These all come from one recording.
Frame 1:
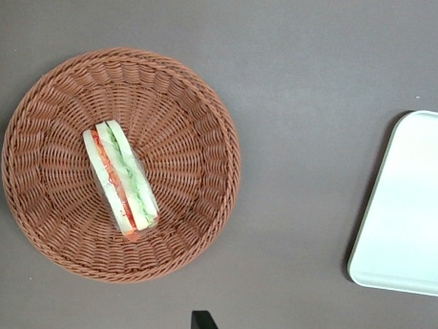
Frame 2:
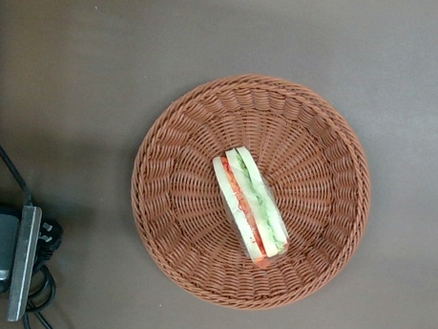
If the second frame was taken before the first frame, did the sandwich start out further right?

yes

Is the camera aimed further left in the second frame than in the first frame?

yes

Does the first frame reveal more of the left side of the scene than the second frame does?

no

